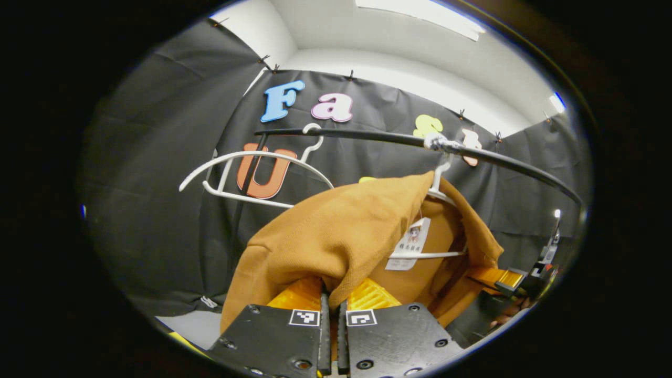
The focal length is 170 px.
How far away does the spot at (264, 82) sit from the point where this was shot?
About 30 inches
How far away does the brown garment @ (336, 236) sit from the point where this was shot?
About 4 inches
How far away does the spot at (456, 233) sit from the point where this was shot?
About 7 inches
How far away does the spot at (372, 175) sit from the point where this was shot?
About 28 inches
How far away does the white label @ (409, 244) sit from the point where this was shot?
About 7 inches
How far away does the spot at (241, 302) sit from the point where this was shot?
About 5 inches
